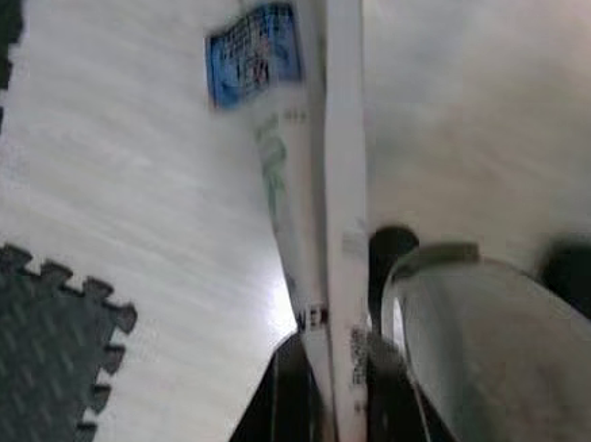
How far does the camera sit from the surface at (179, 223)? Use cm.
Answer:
Roughly 69.0 centimeters from the viewpoint.
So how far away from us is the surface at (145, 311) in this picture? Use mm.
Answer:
About 700 millimeters.
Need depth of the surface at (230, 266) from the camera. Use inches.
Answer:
Maybe 27.3 inches.
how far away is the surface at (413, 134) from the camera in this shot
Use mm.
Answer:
I'd estimate 681 millimeters.
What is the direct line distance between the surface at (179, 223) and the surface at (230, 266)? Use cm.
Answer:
Looks like 8.4 centimeters.
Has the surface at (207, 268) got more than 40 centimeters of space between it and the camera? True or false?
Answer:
true
